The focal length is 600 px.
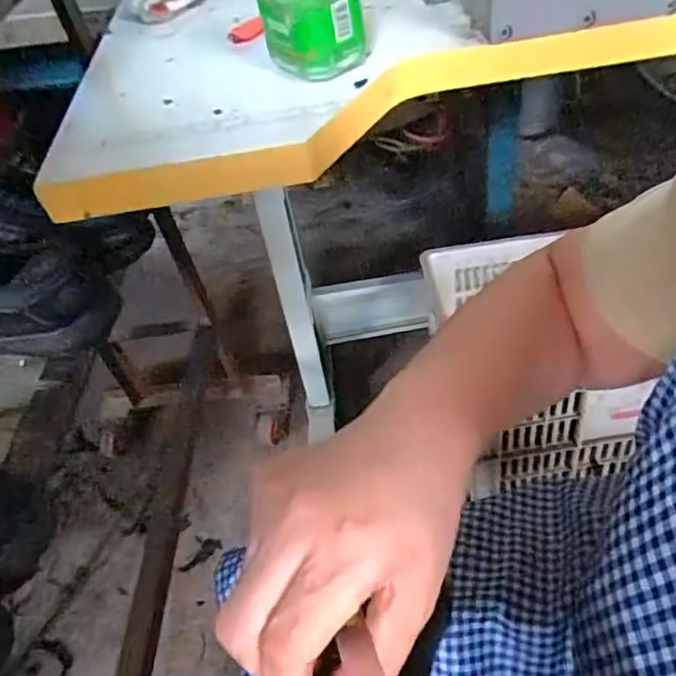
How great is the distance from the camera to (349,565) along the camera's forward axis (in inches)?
7.80

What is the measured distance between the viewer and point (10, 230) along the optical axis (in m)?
0.651

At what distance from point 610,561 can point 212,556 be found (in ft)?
2.984

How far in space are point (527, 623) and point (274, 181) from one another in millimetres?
402

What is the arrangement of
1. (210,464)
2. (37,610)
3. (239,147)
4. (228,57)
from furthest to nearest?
(210,464) → (37,610) → (228,57) → (239,147)

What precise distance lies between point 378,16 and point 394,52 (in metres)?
0.057

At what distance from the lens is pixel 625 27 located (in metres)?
0.561

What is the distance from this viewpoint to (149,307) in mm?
1056

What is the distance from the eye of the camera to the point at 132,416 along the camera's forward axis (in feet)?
3.896

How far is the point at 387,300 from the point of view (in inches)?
45.13

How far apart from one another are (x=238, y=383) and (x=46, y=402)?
0.355 metres

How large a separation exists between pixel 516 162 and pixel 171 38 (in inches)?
44.86

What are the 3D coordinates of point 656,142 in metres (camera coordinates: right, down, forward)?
(0.917, -0.564, 1.656)

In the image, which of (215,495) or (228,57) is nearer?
(228,57)

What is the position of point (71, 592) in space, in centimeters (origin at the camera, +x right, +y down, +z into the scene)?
(-45.6, 43.9, 106.1)

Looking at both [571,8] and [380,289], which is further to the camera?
[380,289]

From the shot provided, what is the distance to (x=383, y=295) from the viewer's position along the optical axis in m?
1.131

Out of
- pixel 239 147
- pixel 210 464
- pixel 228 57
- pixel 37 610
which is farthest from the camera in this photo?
pixel 210 464

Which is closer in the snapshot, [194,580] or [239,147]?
[239,147]

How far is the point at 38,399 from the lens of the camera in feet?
3.789

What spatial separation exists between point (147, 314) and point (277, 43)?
0.630 meters

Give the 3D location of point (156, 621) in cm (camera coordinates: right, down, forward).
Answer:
(-30.0, 47.1, 100.8)

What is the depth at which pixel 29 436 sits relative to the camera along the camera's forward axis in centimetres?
116.0
